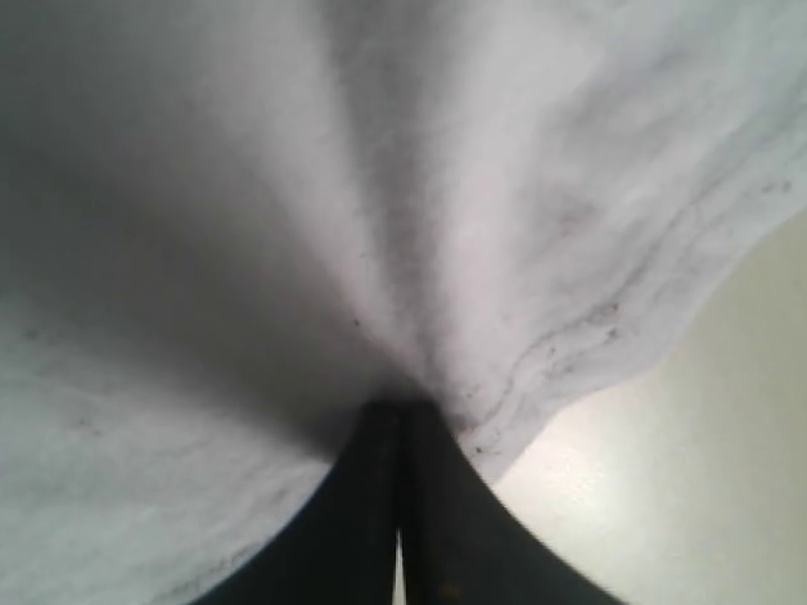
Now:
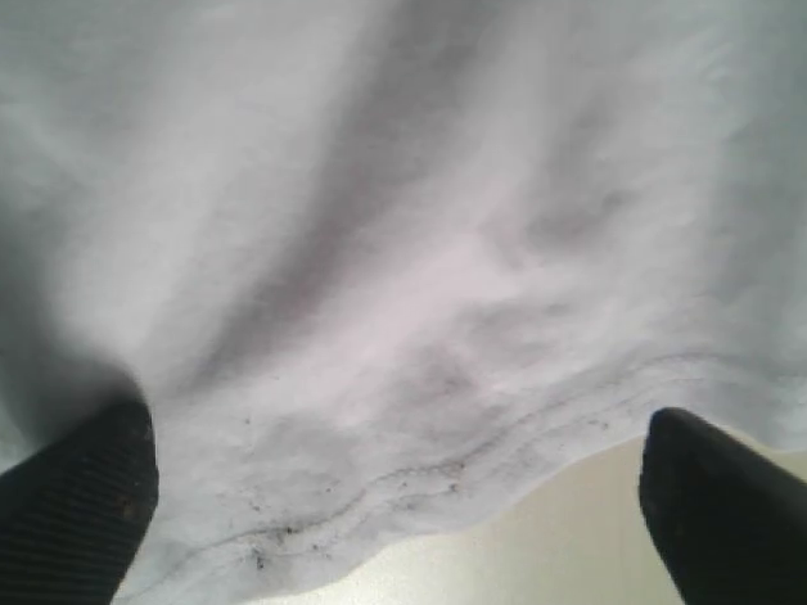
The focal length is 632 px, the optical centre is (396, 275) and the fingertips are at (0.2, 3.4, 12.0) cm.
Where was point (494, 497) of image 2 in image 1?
[667, 323]
